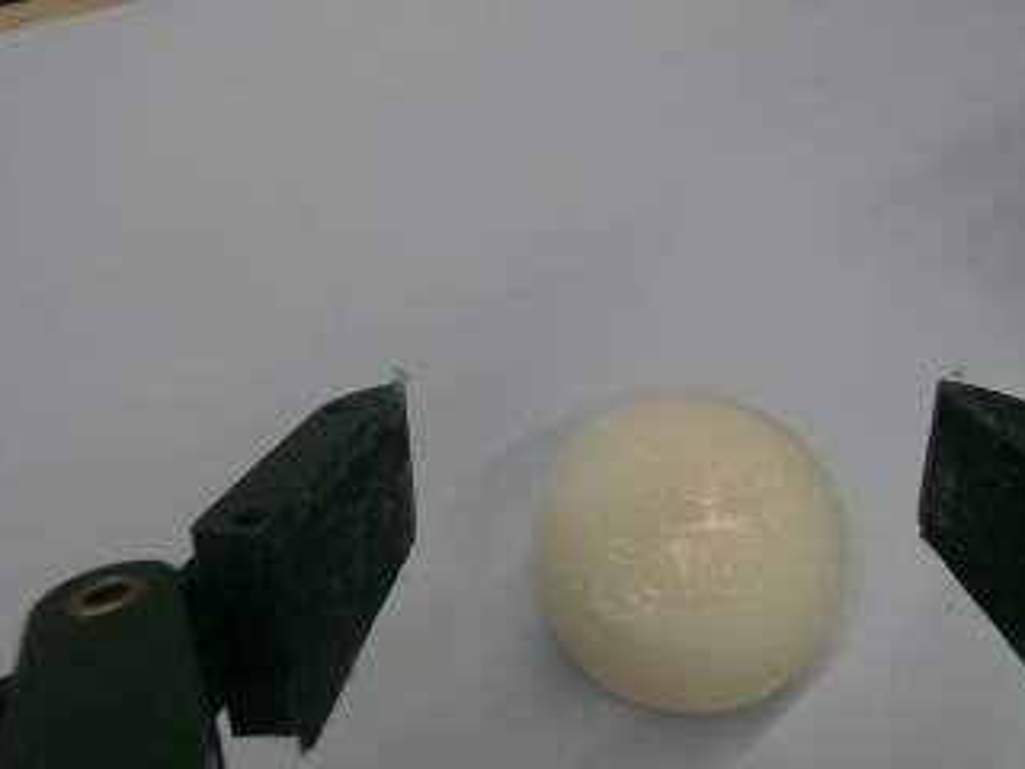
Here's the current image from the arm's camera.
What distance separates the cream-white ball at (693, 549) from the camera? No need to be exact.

The depth is 14 centimetres.

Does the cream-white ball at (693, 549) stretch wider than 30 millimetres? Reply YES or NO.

YES

